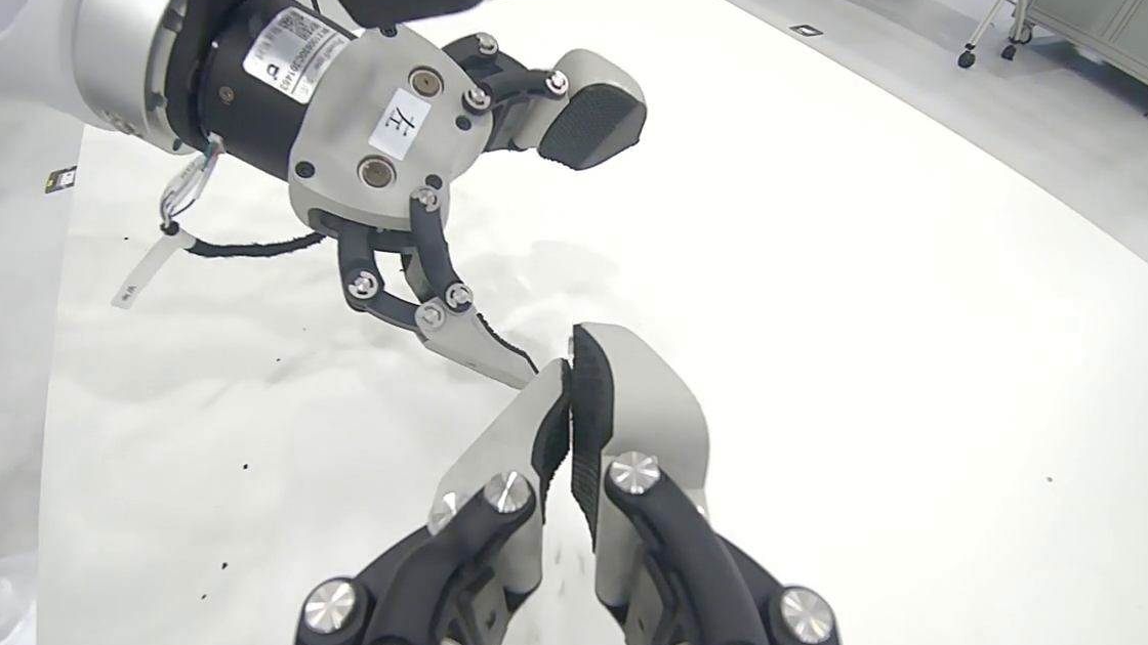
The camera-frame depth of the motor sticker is 146mm.
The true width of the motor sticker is 21mm.
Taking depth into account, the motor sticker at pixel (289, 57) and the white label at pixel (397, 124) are 36mm apart.
